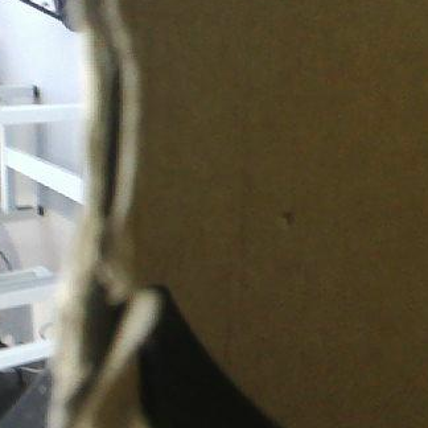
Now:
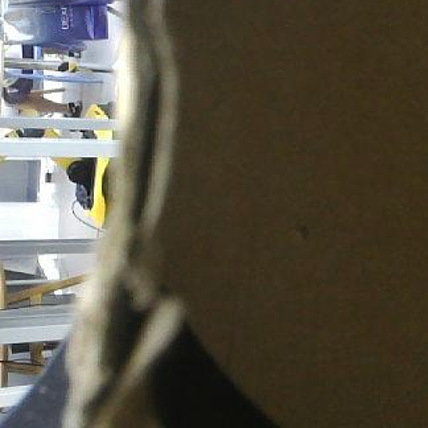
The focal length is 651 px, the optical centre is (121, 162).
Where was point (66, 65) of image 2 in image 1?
out of view
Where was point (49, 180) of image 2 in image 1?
out of view
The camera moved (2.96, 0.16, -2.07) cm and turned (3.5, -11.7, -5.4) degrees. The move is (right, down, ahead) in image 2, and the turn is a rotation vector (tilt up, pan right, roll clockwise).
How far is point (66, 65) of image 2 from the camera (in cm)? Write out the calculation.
Same point in image 1: out of view, so can't triangulate
Depth by eye ≈ 566.6 cm
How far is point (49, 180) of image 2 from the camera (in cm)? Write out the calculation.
Same point in image 1: out of view, so can't triangulate
Depth by eye ≈ 616.5 cm
